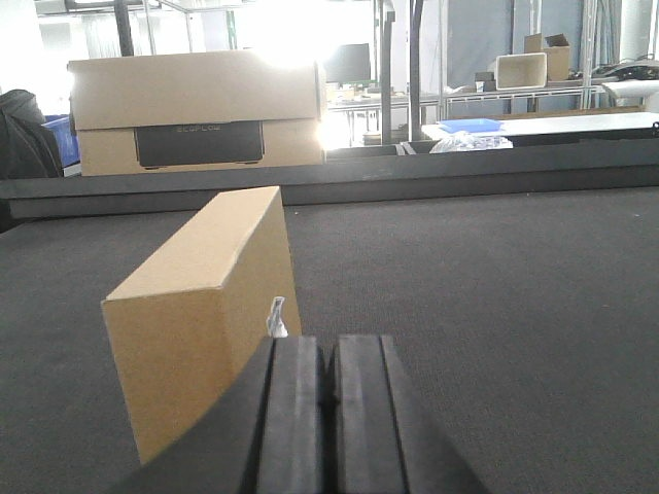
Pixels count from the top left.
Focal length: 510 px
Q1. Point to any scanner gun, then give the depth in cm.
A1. not in frame

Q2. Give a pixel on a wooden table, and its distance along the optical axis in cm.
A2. not in this picture

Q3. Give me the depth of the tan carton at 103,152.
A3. 101 centimeters

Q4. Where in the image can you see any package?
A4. 176,361

